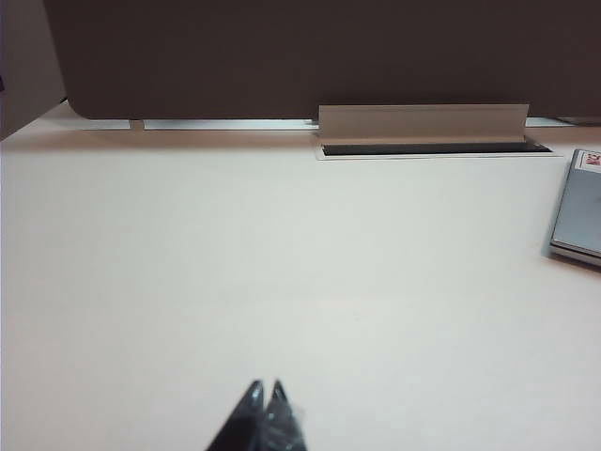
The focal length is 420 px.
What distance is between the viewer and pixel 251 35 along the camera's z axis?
68.3 centimetres

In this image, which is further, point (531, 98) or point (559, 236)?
point (531, 98)

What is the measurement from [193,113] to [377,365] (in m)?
0.591

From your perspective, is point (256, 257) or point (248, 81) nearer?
point (256, 257)

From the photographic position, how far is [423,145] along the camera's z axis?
731mm

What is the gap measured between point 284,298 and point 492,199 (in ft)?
1.063

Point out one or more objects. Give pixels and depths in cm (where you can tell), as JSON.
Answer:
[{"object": "white cable-slot cover", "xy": [423, 123]}, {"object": "laptop", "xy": [579, 209], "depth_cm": 47.9}]

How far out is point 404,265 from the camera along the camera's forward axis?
1.348ft

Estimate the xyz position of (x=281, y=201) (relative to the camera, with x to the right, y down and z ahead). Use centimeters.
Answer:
(-3.4, -3.1, 52.8)

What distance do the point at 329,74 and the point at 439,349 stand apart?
0.542 metres

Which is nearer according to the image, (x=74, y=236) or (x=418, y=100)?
(x=74, y=236)

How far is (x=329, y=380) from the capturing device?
0.290 meters

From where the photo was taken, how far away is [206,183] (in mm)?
574

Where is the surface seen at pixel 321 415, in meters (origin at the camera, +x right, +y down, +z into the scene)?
(0.008, 0.118, 0.266)

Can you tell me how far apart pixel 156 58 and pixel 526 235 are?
60.4 centimetres

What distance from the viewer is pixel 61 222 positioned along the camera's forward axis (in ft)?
1.554

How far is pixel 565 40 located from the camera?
2.392 ft

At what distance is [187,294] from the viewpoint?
0.368 m
